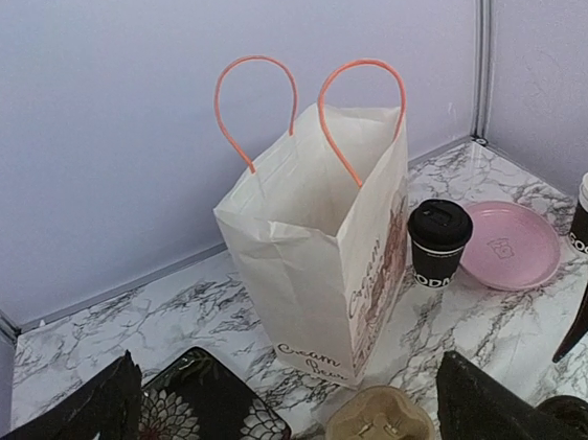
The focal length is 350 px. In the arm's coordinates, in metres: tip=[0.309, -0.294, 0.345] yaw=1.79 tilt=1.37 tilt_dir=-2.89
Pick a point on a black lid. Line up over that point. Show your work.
Black lid: at (439, 225)
Where the gripper would land: below the picture
Error right in the picture ≈ 0.164 m
Error up in the picture ≈ 0.274 m
Picture right, in the arm's axes = (cos(yaw), sin(yaw)) = (cos(1.79), sin(1.79)) = (-0.217, 0.976)
Picture up, in the arm's axes = (-sin(yaw), cos(yaw)) = (-0.976, -0.217)
Move = error right * picture right + error up * picture up = 0.164 * (-0.217, 0.976) + 0.274 * (-0.976, -0.217) = (-0.303, 0.101) m
Target = tip + move = (0.309, -0.294) + (-0.303, 0.101) = (0.006, -0.193) m
Length of the move = sqrt((-0.303)^2 + 0.101^2) = 0.319 m
Already lined up (within 0.02 m)? 0.319 >= 0.02, so no
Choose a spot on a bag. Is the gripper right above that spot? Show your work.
Bag: at (314, 233)
Where the gripper would land: below the picture
Error right in the picture ≈ 0.008 m
Error up in the picture ≈ 0.134 m
Picture right, in the arm's axes = (cos(yaw), sin(yaw)) = (cos(1.79), sin(1.79)) = (-0.217, 0.976)
Picture up, in the arm's axes = (-sin(yaw), cos(yaw)) = (-0.976, -0.217)
Move = error right * picture right + error up * picture up = 0.008 * (-0.217, 0.976) + 0.134 * (-0.976, -0.217) = (-0.133, -0.021) m
Target = tip + move = (0.309, -0.294) + (-0.133, -0.021) = (0.176, -0.315) m
Length of the move = sqrt((-0.133)^2 + (-0.021)^2) = 0.135 m
Lined up (within 0.02 m)? 0.135 >= 0.02, so no
